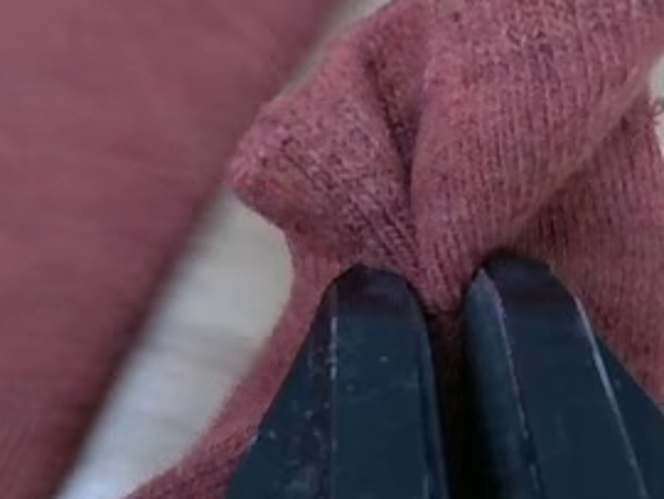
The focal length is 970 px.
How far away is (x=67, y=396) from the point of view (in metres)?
0.121

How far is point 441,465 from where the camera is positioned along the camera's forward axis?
6.6cm

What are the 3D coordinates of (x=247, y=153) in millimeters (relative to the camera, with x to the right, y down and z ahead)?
(-8, -10, 96)

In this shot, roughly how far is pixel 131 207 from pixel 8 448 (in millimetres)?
33

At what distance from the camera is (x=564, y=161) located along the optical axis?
3.51 inches

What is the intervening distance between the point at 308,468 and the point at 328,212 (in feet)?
0.097

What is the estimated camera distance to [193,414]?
12.5 centimetres

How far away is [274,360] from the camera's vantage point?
4.29 inches

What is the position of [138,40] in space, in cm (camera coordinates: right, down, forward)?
(-2.7, -2.9, 13.2)

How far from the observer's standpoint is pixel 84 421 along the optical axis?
0.122m

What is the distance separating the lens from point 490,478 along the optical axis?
0.070 metres

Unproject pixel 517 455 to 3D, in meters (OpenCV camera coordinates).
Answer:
(0.013, 0.014, 0.067)

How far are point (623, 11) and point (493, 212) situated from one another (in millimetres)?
22

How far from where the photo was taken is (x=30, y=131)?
128 mm

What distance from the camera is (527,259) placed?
0.087 meters
